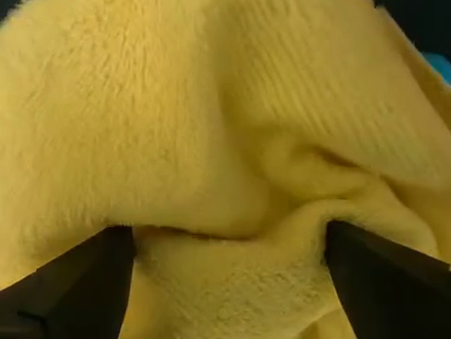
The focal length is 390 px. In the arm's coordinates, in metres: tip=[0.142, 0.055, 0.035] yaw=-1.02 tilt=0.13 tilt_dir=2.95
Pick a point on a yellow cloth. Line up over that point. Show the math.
Yellow cloth: pixel (198, 101)
Spot straight below the gripper: (231, 246)
Error right in the image ≈ -0.010 m
Error up in the image ≈ 0.041 m
Image right, in the arm's axes = (cos(yaw), sin(yaw)) = (cos(-1.02), sin(-1.02)) = (0.523, -0.852)
Image up, in the arm's axes = (-sin(yaw), cos(yaw)) = (0.852, 0.523)
Move = error right * image right + error up * image up = -0.010 * (0.523, -0.852) + 0.041 * (0.852, 0.523) = (0.030, 0.030) m
New position = tip + move = (0.142, 0.055) + (0.030, 0.030) = (0.172, 0.085) m
Distance to move = sqrt(0.030^2 + 0.030^2) = 0.042 m
Lined up to begin with (within 0.02 m)? 0.042 >= 0.02, so no
